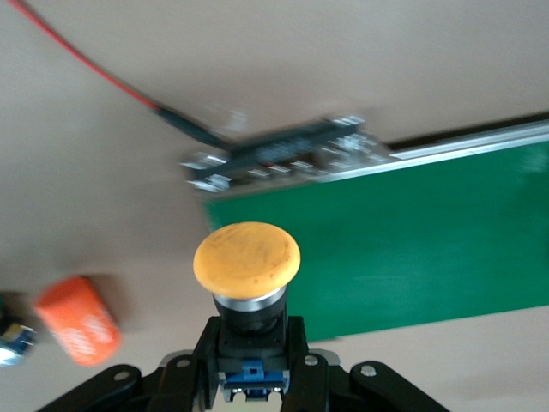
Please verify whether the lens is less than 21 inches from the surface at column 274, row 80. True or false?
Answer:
True
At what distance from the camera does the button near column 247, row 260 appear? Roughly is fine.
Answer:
Around 5 inches
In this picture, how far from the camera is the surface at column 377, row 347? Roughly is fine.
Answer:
Around 16 inches
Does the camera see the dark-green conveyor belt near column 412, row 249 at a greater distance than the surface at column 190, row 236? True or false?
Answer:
False
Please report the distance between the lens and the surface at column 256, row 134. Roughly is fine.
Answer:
Around 11 inches
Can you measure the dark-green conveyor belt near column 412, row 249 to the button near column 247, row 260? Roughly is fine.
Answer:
Around 7 inches
